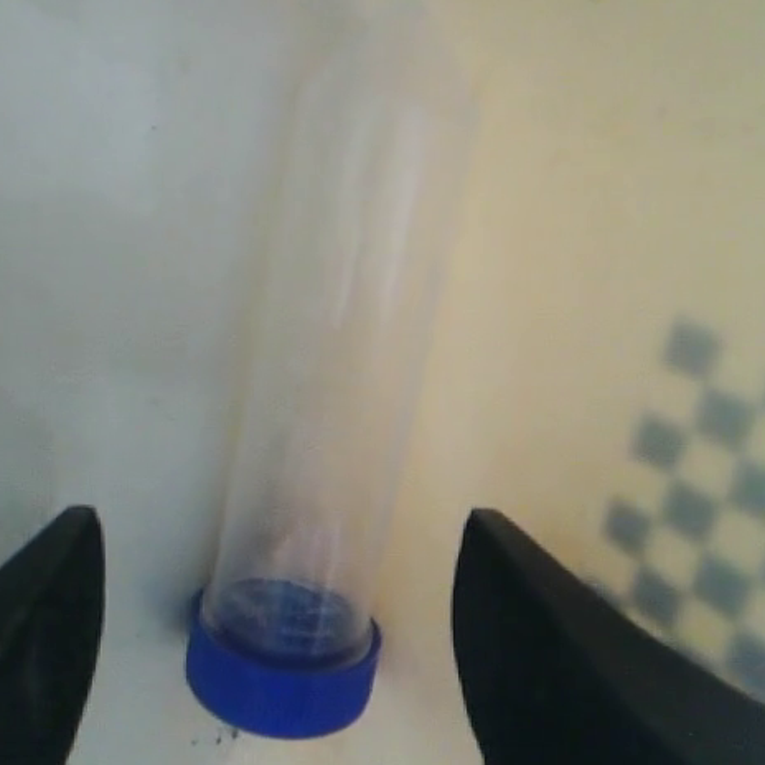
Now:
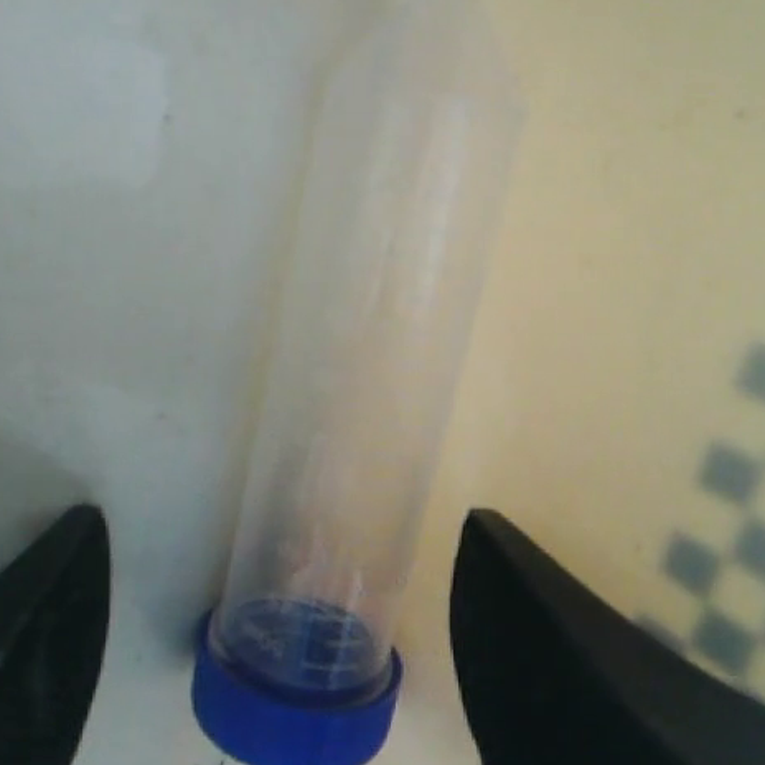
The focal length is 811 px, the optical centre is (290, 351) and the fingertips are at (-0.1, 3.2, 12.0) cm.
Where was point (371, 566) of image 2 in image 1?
[347, 541]
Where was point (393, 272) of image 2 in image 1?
[362, 269]
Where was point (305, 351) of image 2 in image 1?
[285, 344]
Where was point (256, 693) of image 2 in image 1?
[243, 658]
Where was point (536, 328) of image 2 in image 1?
[490, 317]
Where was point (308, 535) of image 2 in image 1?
[290, 515]
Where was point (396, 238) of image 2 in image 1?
[364, 237]
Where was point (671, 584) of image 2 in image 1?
[610, 546]
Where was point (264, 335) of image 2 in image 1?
[247, 329]
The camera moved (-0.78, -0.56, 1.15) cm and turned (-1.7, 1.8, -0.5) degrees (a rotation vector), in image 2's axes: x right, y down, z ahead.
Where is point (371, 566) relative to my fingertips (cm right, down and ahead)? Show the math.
Same point in image 1: (347, 541)
Lens distortion: small
Corrected for the turn = (347, 541) rotated by (1.7, -1.8, 0.5) degrees = (320, 516)
Disparity in x = 320 − 371 = -51 px
Pixels from centre = 320 − 290 = 30 px
Depth = (focal length × move right − pixels from centre × move ahead) / disparity = (811 × (-0.78) − 30 × 1.15) / (-51) = (-632.58 − 34.5) / (-51) = -667.08 / (-51) = 13.1 cm
Right of the camera = (x − centre x) × depth / focal length = (371 − 290) × 13.1 / 811 = 1.3 cm
Down from the camera = (y − centre y) × depth / focal length = (566 − 351) × 13.1 / 811 = 3.5 cm
From the fingertips = (right, down, depth) − fingertips = (1.3, 3.5, 13.1) − (-0.1, 3.2, 12.0) = (1.4, 0.3, 1.1) cm
Between the fingers? maybe
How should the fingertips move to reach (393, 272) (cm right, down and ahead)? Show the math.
Same point in image 1: (362, 269)
Lens distortion: small
Corrected for the turn = (362, 269) rotated by (1.7, -1.8, 0.5) degrees = (337, 245)
Disparity in x = 337 − 393 = -56 px
Pixels from centre = 337 − 290 = 47 px
Depth = (focal length × move right − pixels from centre × move ahead) / disparity = (811 × (-0.78) − 47 × 1.15) / (-56) = (-632.58 − 54.05) / (-56) = -686.63 / (-56) = 12.3 cm
Right of the camera = (x − centre x) × depth / focal length = (393 − 290) × 12.3 / 811 = 1.6 cm
Down from the camera = (y − centre y) × depth / focal length = (272 − 351) × 12.3 / 811 = -1.2 cm
From the fingertips = (right, down, depth) − fingertips = (1.6, -1.2, 12.3) − (-0.1, 3.2, 12.0) = (1.7, -4.4, 0.3) cm
Between the fingers? no
